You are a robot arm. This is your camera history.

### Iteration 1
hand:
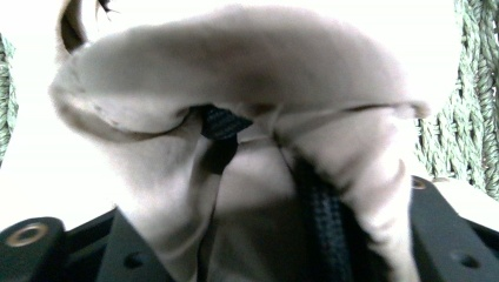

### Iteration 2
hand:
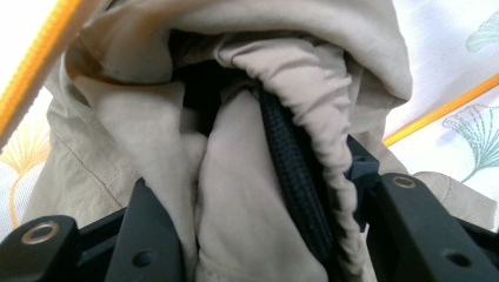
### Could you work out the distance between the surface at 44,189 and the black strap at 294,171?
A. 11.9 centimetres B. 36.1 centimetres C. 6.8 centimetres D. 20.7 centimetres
A

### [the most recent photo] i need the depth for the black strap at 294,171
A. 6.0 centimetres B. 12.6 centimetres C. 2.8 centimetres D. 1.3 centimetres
A

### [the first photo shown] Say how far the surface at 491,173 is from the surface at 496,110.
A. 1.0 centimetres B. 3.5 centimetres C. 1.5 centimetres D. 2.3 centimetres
B

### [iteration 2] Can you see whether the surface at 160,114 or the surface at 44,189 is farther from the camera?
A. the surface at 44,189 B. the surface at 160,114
A

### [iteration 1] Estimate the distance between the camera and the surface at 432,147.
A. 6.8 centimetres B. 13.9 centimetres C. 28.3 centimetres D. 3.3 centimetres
B

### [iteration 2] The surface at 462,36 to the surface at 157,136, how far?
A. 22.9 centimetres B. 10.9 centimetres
A

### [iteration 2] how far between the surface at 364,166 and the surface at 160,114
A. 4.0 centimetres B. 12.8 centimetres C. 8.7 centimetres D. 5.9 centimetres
D

